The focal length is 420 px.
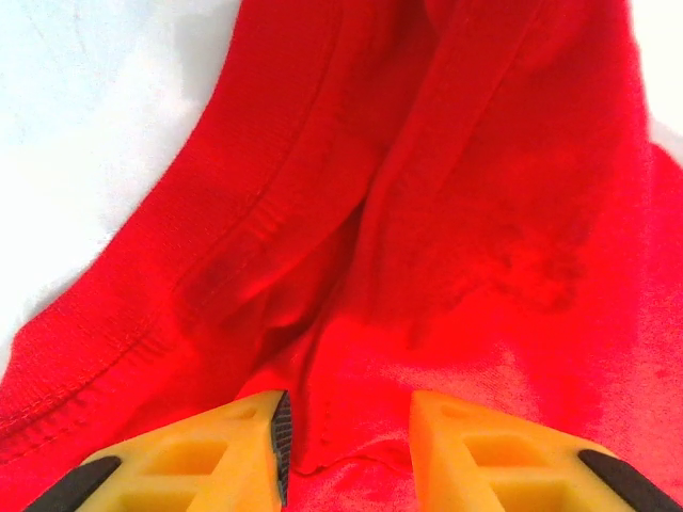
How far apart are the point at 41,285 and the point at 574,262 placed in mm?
121

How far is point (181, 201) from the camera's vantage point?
88mm

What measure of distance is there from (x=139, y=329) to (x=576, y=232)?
0.099 meters

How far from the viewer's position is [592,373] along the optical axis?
106mm

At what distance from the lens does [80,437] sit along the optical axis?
0.091 meters

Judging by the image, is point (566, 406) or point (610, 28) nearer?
point (610, 28)

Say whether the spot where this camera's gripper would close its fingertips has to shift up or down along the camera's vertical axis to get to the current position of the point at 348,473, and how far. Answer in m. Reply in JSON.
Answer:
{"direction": "down", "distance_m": 0.023}

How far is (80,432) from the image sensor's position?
0.090 meters

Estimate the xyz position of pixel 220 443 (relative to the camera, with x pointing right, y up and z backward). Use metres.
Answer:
(-0.021, -0.032, -0.071)

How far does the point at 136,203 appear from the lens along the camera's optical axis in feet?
0.291

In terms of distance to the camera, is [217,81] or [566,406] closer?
[217,81]

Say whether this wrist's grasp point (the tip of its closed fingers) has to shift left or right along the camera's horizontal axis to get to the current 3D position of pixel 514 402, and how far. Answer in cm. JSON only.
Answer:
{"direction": "right", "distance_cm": 4.3}

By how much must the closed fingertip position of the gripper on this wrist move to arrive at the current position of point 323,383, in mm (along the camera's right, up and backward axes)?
(-6, 5, -5)

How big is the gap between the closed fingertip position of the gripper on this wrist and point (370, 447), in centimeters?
2.1

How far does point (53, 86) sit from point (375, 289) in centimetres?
7.5

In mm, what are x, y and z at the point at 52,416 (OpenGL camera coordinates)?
(-62, -35, -89)

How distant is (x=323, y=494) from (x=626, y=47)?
12.8 centimetres

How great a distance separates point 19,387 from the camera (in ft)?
0.293

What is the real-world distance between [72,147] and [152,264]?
0.028 metres

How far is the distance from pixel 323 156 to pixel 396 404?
0.206 ft

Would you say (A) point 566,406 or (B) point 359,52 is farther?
(A) point 566,406

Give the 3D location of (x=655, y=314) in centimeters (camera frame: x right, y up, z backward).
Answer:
(8.2, -1.5, -10.8)

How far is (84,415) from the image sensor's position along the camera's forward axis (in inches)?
3.53

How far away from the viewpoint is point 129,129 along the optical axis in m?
0.084

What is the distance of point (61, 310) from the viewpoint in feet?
0.298
